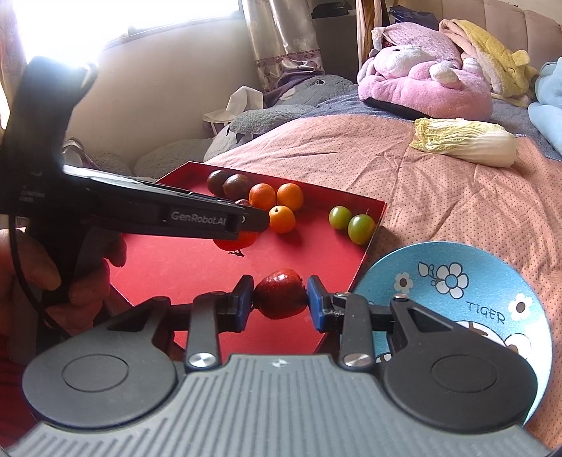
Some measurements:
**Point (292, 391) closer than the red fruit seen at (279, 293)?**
yes

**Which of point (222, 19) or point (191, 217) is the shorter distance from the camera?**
point (191, 217)

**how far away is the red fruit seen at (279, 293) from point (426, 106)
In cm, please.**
53.9 cm

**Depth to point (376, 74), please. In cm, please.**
64.0 cm

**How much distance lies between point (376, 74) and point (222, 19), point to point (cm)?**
110.6 cm

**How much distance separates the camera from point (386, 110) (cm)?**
58.2 cm

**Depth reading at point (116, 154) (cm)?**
95.8 cm

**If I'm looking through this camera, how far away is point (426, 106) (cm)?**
46.1 cm

